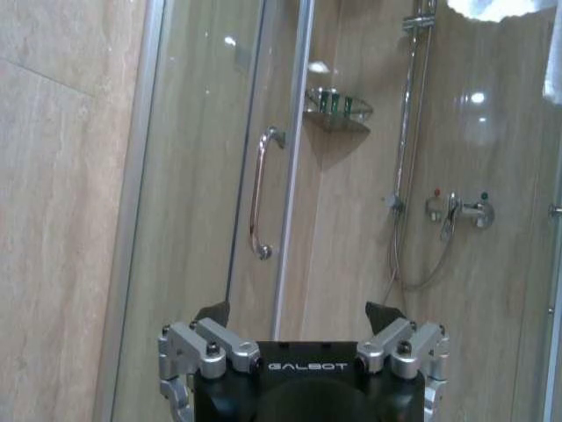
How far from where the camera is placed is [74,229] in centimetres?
61.6

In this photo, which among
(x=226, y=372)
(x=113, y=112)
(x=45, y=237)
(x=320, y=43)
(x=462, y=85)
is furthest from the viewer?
(x=320, y=43)

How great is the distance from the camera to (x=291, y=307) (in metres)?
1.252

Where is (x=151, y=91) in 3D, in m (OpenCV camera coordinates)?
(-0.324, -0.223, 0.693)

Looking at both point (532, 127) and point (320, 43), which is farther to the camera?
point (320, 43)

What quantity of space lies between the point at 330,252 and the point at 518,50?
839 millimetres

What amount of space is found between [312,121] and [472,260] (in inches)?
28.68

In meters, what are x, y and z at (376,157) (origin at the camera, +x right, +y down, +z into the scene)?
(0.383, -0.175, 1.188)

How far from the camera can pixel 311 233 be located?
132.4 cm

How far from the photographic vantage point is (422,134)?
3.539 feet

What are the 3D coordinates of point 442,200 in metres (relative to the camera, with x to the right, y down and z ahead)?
(0.561, -0.037, 1.012)

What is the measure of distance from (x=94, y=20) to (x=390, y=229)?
1.031 m

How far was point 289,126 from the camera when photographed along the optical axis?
0.454 meters

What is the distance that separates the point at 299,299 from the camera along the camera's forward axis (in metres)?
1.298

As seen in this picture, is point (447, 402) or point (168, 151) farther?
point (447, 402)

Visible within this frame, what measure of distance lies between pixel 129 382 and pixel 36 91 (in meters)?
0.488

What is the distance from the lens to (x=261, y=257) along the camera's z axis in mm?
444

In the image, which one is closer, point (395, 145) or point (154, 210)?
point (154, 210)

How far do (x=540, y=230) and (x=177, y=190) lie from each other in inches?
39.95

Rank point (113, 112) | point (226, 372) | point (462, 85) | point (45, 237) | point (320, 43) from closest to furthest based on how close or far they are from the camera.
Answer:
1. point (226, 372)
2. point (45, 237)
3. point (113, 112)
4. point (462, 85)
5. point (320, 43)

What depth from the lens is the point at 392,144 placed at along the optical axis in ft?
3.768

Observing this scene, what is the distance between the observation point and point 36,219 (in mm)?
567

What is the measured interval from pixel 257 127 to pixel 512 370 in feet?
3.050
